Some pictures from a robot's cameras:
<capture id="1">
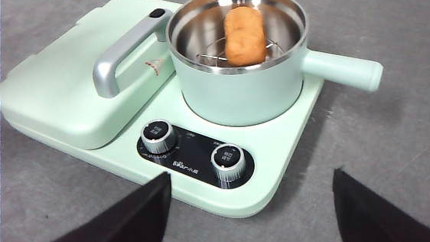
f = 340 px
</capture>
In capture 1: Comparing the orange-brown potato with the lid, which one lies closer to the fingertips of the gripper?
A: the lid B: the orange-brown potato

B

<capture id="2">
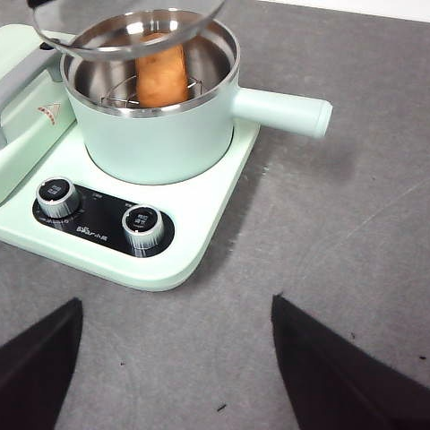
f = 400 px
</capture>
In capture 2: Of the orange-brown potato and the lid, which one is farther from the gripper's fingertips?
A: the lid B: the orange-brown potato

A

